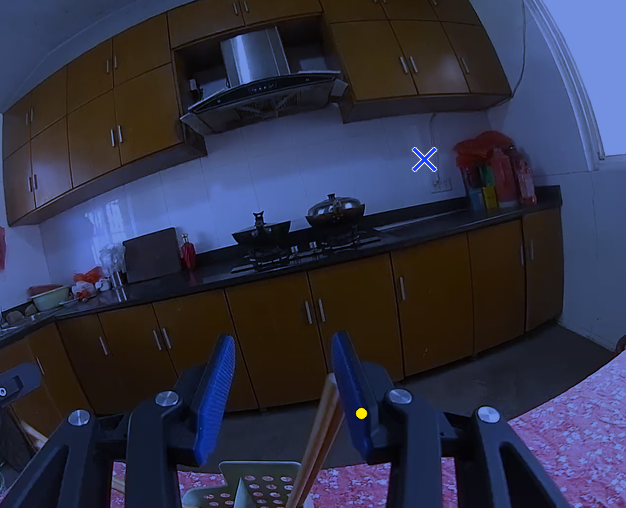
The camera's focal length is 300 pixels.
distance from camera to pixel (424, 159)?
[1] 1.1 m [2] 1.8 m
[2]
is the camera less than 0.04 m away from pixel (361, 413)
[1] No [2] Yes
[1]
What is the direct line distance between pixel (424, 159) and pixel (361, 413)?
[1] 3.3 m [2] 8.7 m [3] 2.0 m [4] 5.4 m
[3]
